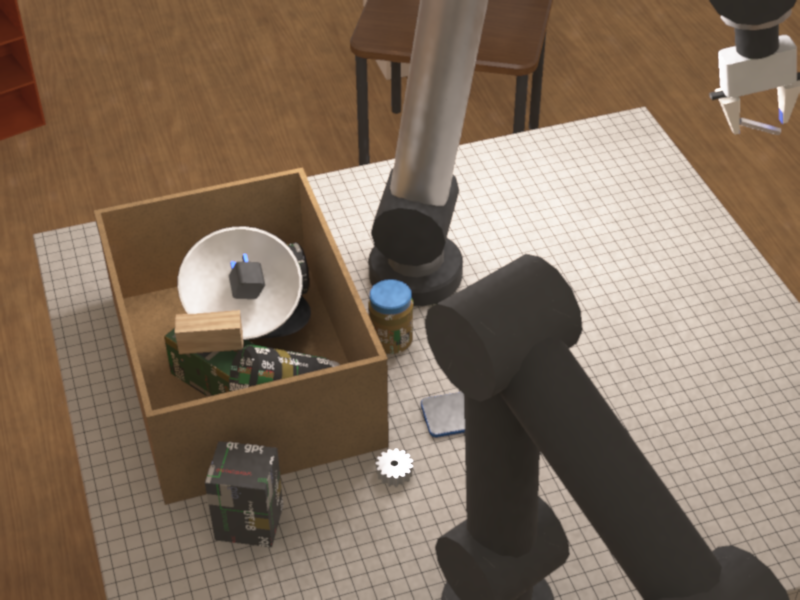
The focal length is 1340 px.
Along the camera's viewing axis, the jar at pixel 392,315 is 1.8 metres out.
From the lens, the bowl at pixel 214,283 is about 1.8 metres away.
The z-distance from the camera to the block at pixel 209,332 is 1.7 metres.
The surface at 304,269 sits 1.9 metres from the camera.
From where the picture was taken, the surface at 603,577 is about 1.6 metres away.
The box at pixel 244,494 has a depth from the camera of 1.6 metres.
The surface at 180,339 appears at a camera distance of 1.7 metres.
